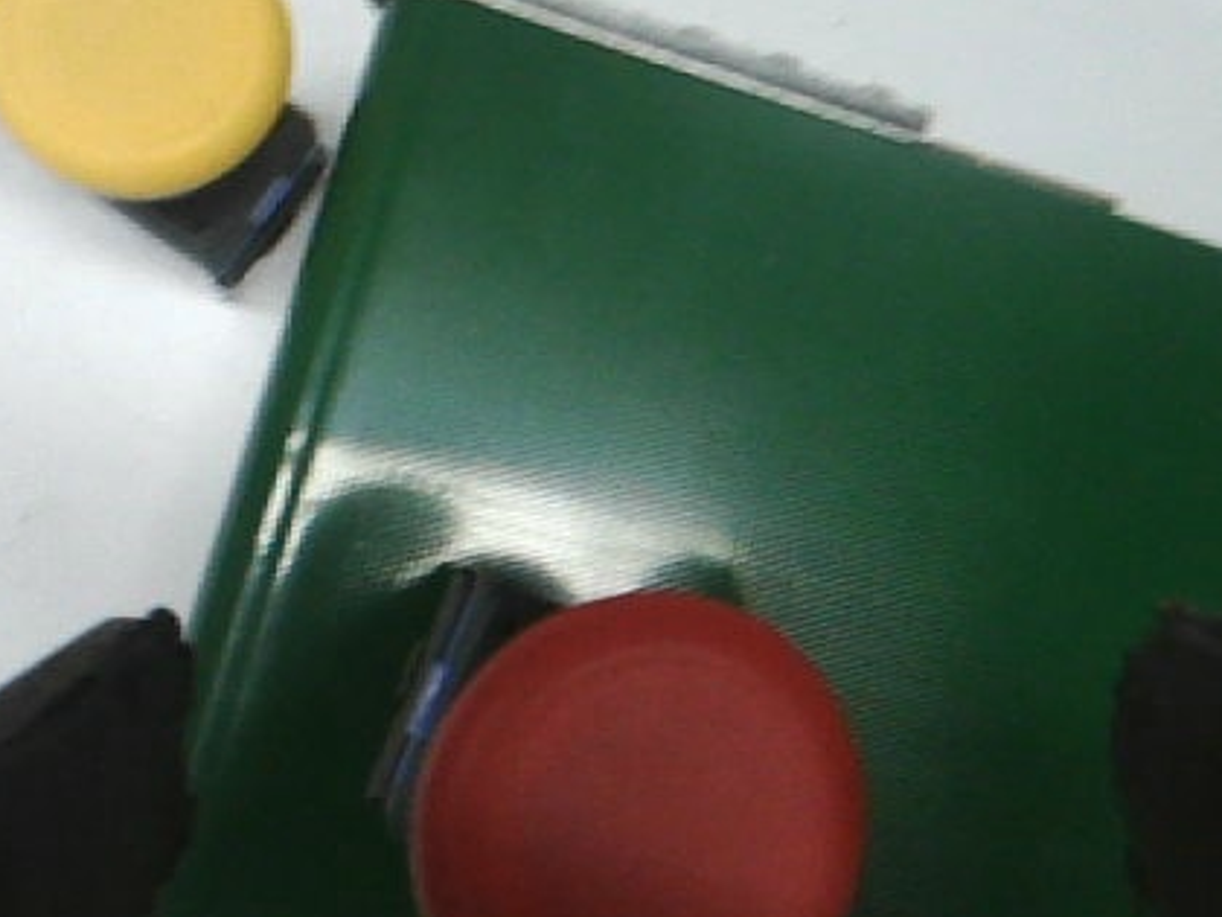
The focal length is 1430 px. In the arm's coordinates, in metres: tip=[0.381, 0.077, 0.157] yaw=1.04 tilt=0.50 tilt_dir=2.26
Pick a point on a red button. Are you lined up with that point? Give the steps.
Red button: pixel (641, 825)
Going straight down, the gripper lands at: (629, 771)
Error right in the image ≈ 0.002 m
Error up in the image ≈ -0.005 m
Image right, in the arm's axes = (cos(yaw), sin(yaw)) = (cos(1.04), sin(1.04)) = (0.506, 0.862)
Image up, in the arm's axes = (-sin(yaw), cos(yaw)) = (-0.862, 0.506)
Move = error right * image right + error up * image up = 0.002 * (0.506, 0.862) + (-0.005) * (-0.862, 0.506) = (0.005, -0.001) m
Target = tip + move = (0.381, 0.077) + (0.005, -0.001) = (0.386, 0.076) m
Length of the move = sqrt(0.005^2 + (-0.001)^2) = 0.005 m
Lined up (within 0.02 m)? 0.005 < 0.02, so yes
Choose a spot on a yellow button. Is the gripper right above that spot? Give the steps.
Yellow button: pixel (129, 18)
Going straight down, the gripper lands at: (629, 771)
Error right in the image ≈ -0.056 m
Error up in the image ≈ 0.084 m
Image right, in the arm's axes = (cos(yaw), sin(yaw)) = (cos(1.04), sin(1.04)) = (0.506, 0.862)
Image up, in the arm's axes = (-sin(yaw), cos(yaw)) = (-0.862, 0.506)
Move = error right * image right + error up * image up = -0.056 * (0.506, 0.862) + 0.084 * (-0.862, 0.506) = (-0.101, -0.006) m
Target = tip + move = (0.381, 0.077) + (-0.101, -0.006) = (0.280, 0.071) m
Length of the move = sqrt((-0.101)^2 + (-0.006)^2) = 0.101 m
Lined up (within 0.02 m)? 0.101 >= 0.02, so no
